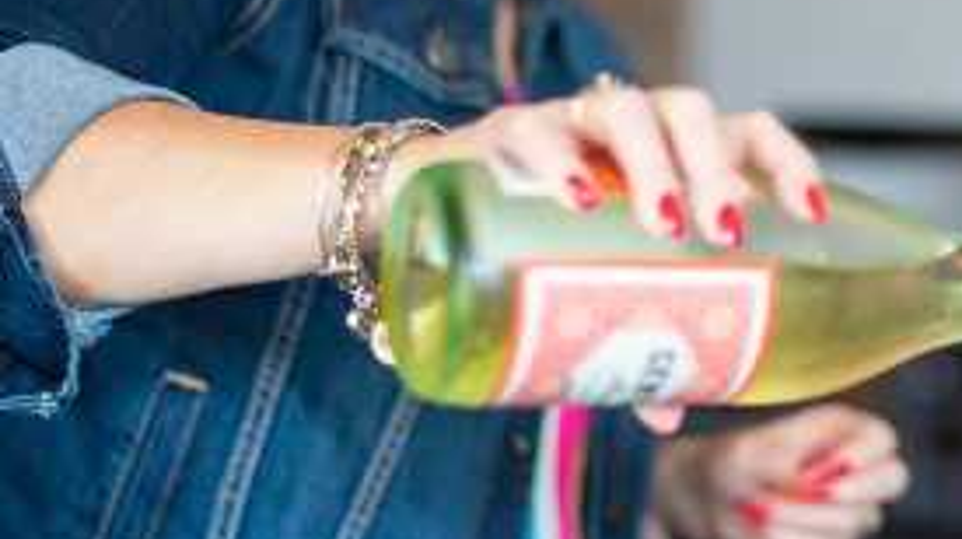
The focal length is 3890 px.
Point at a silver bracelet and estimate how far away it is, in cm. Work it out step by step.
Location: (358, 218)
Edges: (351, 330), (376, 124)
Span in the image = sqrt((376 - 351)**2 + (330 - 124)**2) = 208 px
True span ~ 7.8 cm
Depth = focal length * true span / span in the image = 3890 * 7.8 / 208 = 145.9 cm
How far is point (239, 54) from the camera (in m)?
1.818
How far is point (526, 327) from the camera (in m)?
1.332
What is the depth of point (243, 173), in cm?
147.4
